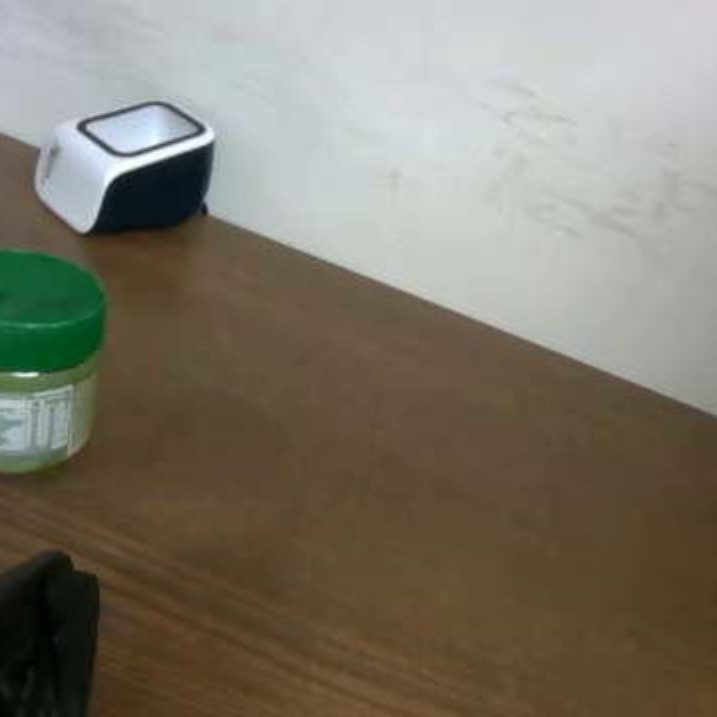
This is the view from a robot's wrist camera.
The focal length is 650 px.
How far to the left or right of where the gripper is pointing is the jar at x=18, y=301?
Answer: Left 6.2 in
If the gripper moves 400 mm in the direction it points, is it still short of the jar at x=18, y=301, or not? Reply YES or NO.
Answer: NO
